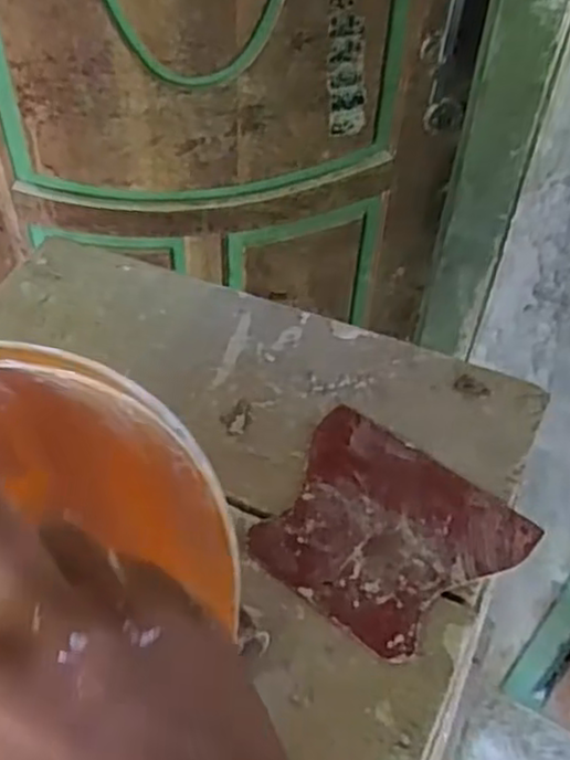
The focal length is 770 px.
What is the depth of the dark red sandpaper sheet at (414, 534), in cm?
38.4
